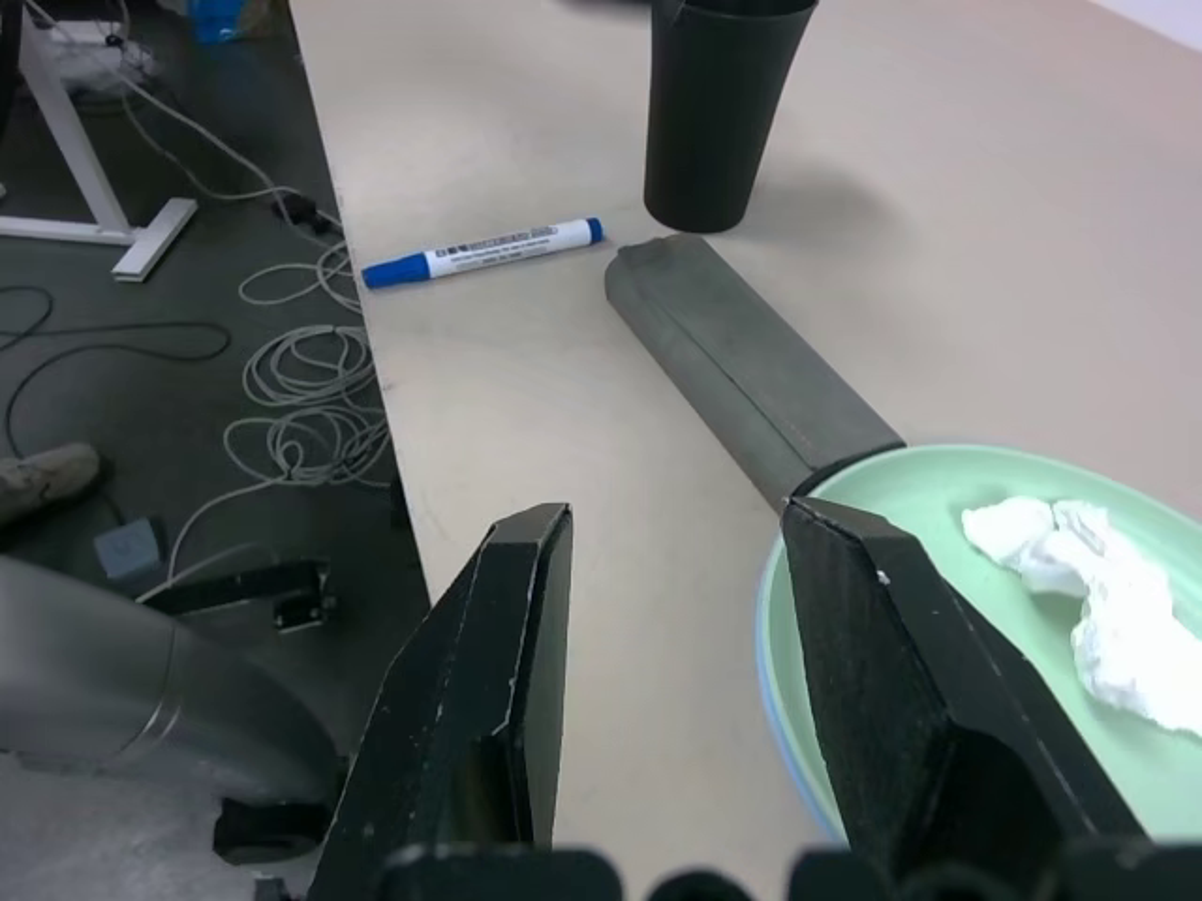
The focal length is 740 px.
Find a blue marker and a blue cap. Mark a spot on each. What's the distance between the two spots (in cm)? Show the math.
Blue marker: pixel (461, 258), depth ≈ 32.8 cm
Blue cap: pixel (402, 271), depth ≈ 32.0 cm
Difference in the image plane ≈ 2.5 cm
Depth difference = 32.8 - 32.0 = 0.8 cm
Distance = √(difference in the image plane² + depth difference²) = √(2.5² + 0.8²) = 2.6 cm
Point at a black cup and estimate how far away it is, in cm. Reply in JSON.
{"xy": [720, 51], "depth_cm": 30.2}
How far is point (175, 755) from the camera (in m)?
0.436
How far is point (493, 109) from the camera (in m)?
0.430
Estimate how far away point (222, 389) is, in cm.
112.8
